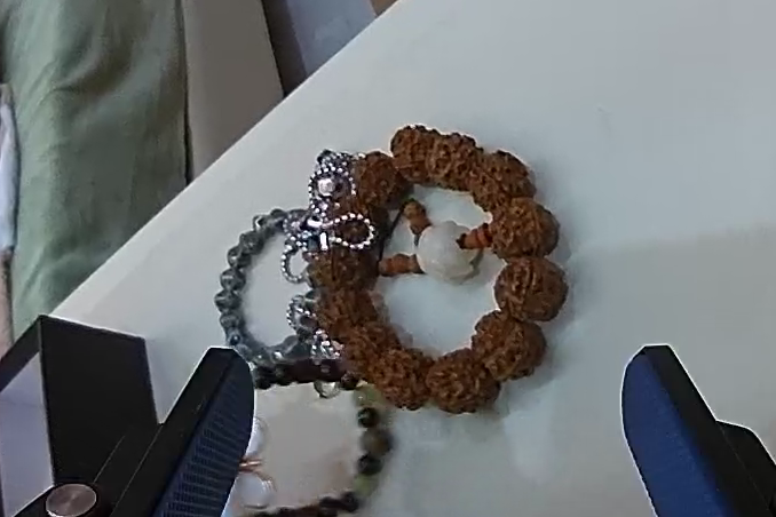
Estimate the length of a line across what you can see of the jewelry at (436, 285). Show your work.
Physical span: about 8.1 cm
Endpoints: (388, 402), (492, 151)
Apparent span = sqrt((492 - 388)^2 + (402 - 151)^2) = 272 px
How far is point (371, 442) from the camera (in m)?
0.221
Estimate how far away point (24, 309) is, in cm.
44.8
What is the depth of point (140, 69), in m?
0.672
